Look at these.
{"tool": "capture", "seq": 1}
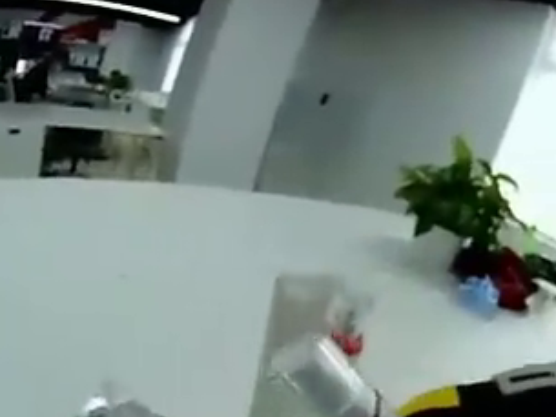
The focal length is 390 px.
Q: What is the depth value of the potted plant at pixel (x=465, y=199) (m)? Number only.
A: 0.99
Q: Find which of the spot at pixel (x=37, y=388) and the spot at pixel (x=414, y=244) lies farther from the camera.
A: spot at pixel (x=414, y=244)
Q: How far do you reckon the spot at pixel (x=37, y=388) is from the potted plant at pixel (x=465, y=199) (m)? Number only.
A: 1.05
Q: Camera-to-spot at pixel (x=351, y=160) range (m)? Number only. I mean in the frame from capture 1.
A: 3.10
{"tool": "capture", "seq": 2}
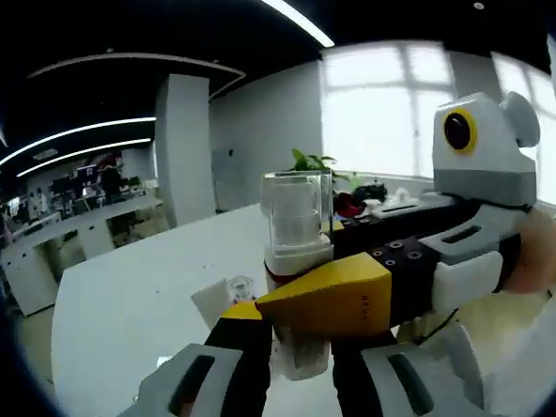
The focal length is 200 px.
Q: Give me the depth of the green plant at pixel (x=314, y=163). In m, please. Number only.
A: 1.07
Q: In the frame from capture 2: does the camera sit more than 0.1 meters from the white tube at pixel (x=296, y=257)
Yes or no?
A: No.
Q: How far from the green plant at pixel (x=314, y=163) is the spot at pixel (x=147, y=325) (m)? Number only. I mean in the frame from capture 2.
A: 1.05
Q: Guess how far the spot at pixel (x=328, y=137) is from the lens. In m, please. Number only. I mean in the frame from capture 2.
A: 2.30
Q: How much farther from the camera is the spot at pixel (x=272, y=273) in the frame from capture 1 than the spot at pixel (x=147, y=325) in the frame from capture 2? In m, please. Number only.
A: 0.37
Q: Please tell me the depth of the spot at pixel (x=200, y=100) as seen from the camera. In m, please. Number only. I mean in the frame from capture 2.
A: 2.50
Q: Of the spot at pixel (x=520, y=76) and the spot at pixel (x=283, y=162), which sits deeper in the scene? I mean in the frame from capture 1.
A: spot at pixel (x=283, y=162)
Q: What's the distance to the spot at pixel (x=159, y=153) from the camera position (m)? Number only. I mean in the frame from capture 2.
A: 2.51
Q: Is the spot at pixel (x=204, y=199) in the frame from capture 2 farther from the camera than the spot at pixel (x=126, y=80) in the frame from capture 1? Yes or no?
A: No.
